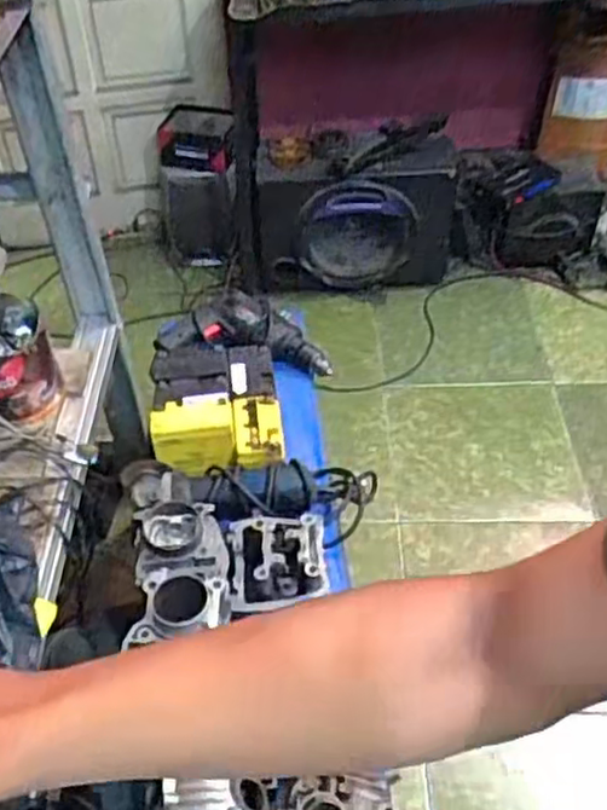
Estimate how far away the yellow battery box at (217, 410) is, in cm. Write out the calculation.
Endpoints: (148, 422), (283, 422)
Real span: about 20.2 cm
Apparent span = 283 - 148 = 135 px
Focal length: about 810 px
Distance from the camera = focal length * real span / apparent span = 810 * 20.2 / 135 = 121.2 cm
